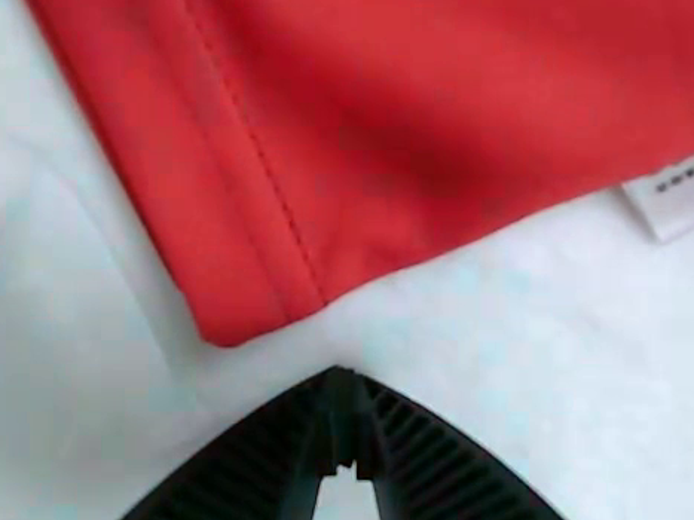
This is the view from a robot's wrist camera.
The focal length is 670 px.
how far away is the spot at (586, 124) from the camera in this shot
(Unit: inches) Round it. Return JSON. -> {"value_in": 4}
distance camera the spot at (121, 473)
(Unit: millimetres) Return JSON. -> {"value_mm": 135}
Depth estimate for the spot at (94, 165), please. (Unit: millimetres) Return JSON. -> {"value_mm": 114}
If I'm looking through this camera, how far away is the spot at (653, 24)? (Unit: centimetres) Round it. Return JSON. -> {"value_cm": 11}
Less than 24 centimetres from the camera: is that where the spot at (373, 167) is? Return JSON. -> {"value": true}
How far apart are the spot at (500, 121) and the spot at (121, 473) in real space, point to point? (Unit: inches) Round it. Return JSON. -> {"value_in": 4}
